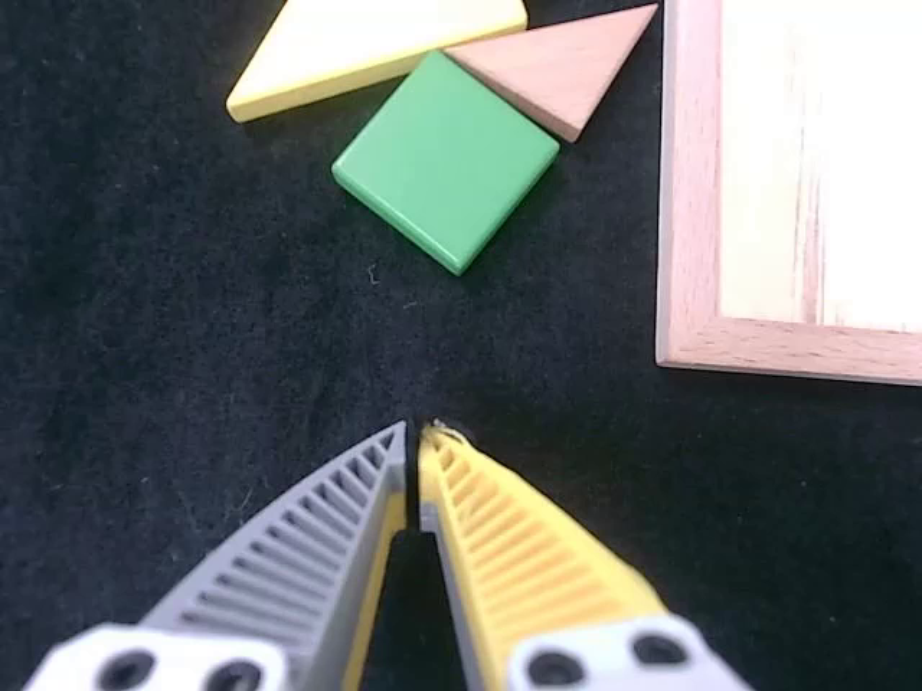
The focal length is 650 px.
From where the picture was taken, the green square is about 136 mm away.
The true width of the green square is 35 mm.
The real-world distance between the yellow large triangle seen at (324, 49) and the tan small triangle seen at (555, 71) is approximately 50 mm.
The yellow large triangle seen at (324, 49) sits 141 mm from the camera.
